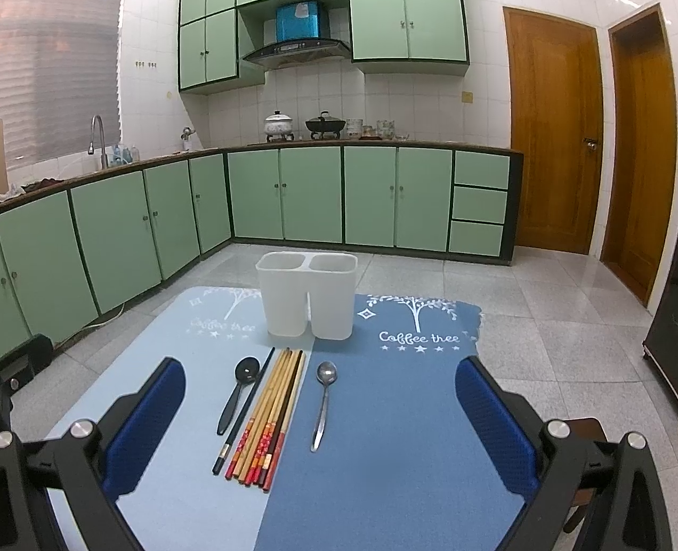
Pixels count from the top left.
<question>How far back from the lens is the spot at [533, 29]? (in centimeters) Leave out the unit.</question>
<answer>170.4</answer>
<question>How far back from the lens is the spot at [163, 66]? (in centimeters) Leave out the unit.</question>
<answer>203.9</answer>
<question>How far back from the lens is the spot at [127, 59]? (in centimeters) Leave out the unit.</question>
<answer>167.1</answer>
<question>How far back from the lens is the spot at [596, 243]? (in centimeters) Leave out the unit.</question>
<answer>220.1</answer>
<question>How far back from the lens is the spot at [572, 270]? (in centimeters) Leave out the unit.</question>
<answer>199.0</answer>
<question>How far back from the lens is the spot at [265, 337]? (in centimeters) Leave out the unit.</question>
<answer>52.9</answer>
